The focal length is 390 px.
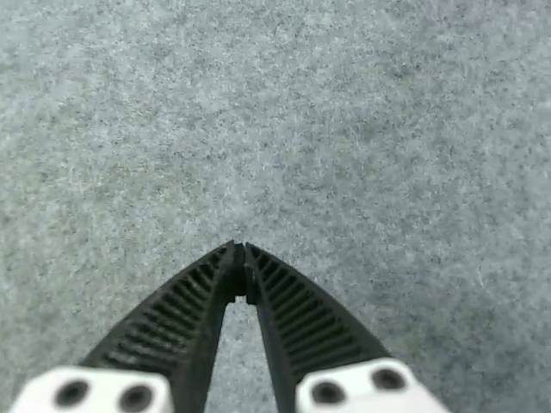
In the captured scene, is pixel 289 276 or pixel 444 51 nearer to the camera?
pixel 289 276

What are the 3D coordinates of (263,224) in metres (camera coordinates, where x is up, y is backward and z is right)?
(-0.010, -0.167, -0.003)

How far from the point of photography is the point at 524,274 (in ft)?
0.515

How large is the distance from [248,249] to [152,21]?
0.122 meters

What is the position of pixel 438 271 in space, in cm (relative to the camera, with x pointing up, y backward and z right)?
(-2.9, -16.0, 6.8)

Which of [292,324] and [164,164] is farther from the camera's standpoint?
[164,164]

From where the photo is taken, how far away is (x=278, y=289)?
0.109 m

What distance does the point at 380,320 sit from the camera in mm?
158

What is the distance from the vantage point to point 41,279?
170 mm

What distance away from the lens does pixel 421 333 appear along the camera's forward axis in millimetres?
157

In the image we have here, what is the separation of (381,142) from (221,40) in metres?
0.086

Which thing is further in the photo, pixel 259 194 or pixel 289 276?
pixel 259 194

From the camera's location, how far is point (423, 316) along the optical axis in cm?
15.8

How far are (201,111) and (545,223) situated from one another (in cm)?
15.1

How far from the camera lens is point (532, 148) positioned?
0.163m

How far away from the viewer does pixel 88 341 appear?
16.5cm

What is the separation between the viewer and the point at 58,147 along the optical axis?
7.01 inches

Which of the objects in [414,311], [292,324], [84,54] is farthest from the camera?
[84,54]

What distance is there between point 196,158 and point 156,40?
0.060m

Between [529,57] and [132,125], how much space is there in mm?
176

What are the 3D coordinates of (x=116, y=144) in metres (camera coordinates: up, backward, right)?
(0.025, -0.177, -0.069)

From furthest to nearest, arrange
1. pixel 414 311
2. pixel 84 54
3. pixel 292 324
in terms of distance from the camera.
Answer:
pixel 84 54 > pixel 414 311 > pixel 292 324

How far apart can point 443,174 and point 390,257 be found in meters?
0.042
